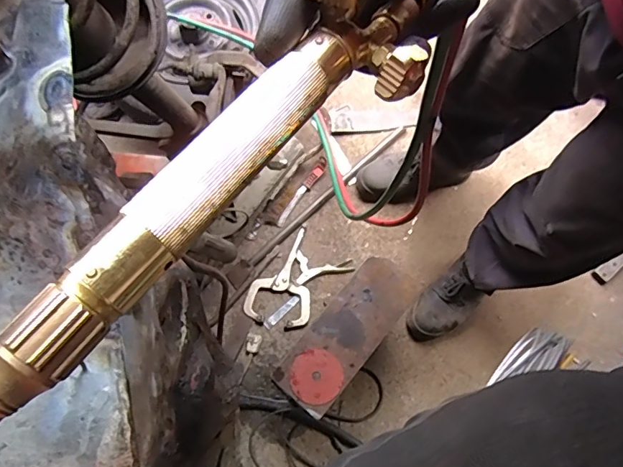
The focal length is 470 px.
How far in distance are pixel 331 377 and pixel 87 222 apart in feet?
2.367

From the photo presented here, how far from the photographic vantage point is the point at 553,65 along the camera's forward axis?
25.87 inches

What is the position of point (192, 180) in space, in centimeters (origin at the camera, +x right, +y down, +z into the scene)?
(-4.6, -2.0, 18.0)

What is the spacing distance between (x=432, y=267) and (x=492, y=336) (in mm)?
221

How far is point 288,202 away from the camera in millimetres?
1244

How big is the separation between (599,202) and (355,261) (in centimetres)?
67.1

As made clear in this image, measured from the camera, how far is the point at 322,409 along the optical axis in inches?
34.34

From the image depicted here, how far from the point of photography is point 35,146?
0.738 feet

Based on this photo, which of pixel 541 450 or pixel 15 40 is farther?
pixel 15 40

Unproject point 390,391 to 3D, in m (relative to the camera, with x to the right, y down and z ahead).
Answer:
(0.190, 0.379, 1.127)

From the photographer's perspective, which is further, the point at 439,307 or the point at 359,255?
the point at 359,255

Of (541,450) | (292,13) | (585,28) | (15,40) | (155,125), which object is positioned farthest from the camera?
(155,125)

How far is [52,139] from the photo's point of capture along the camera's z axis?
8.81 inches

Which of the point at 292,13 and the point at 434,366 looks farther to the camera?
the point at 434,366

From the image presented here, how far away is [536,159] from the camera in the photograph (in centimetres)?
130.9

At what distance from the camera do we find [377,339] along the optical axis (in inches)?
35.71

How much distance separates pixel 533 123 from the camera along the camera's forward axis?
0.888m

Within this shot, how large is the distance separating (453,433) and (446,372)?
1.063 metres

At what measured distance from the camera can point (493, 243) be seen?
0.947m

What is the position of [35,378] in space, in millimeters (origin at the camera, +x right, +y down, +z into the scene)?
(-86, 46, 146)

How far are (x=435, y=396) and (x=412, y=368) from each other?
3.23 inches

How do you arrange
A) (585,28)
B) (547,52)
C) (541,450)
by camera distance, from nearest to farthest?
(541,450), (585,28), (547,52)

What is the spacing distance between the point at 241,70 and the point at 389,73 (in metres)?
0.582
